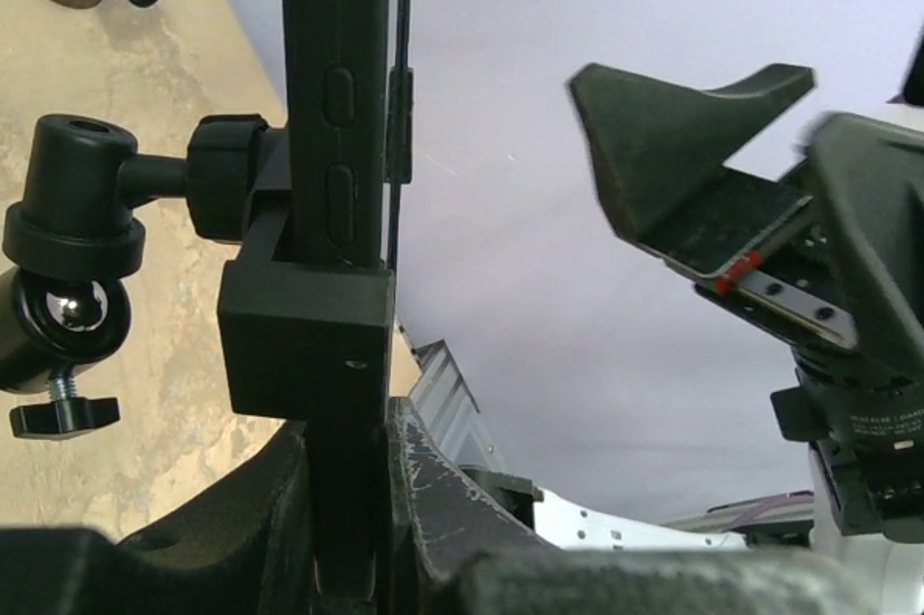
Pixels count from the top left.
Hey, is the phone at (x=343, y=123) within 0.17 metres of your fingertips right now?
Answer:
Yes.
